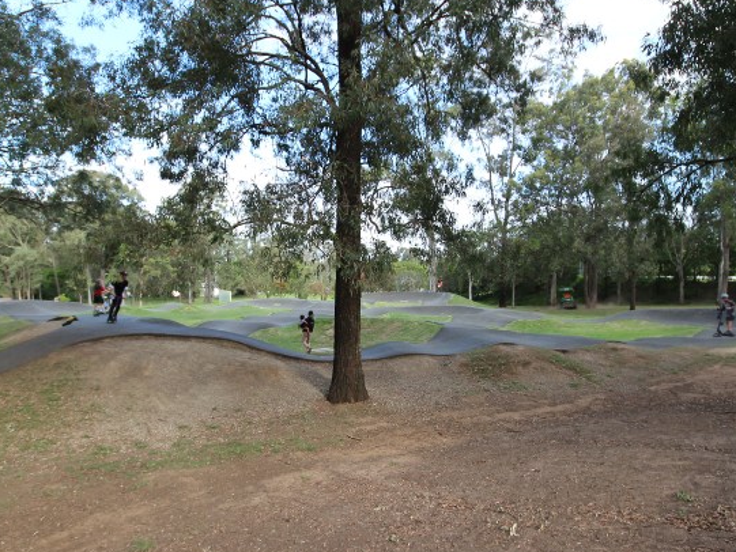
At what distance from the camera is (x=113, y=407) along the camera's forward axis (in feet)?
28.9

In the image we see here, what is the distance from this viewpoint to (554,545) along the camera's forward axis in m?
3.66

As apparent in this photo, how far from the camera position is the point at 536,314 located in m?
25.8

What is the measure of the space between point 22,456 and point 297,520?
4742 mm

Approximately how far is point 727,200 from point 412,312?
17.1 meters

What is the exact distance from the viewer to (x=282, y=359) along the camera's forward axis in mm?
12697

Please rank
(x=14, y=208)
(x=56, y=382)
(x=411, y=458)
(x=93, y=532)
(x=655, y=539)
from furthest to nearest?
(x=14, y=208) > (x=56, y=382) > (x=411, y=458) > (x=93, y=532) > (x=655, y=539)

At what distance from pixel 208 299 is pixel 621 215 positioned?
105 feet

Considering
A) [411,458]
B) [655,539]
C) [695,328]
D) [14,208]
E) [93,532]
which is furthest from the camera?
[695,328]

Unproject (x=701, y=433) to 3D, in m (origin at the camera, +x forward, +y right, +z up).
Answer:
(6.38, 3.98, -1.89)

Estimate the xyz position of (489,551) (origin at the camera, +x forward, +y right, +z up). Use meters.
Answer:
(3.72, 0.86, -1.95)

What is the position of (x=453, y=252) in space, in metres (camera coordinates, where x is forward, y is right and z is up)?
(9.67, 1.52, 0.40)

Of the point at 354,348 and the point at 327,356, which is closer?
the point at 354,348

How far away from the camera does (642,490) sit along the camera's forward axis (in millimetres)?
4489

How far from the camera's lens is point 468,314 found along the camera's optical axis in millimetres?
25745

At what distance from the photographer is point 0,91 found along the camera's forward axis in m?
11.2

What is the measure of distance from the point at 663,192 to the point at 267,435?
25.3 ft

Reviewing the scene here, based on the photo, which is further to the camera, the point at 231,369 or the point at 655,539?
the point at 231,369

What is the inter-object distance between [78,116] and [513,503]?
26.2ft

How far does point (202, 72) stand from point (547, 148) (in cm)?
2705

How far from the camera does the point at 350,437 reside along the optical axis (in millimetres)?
8049

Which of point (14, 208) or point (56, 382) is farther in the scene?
point (14, 208)

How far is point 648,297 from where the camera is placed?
40.4 m
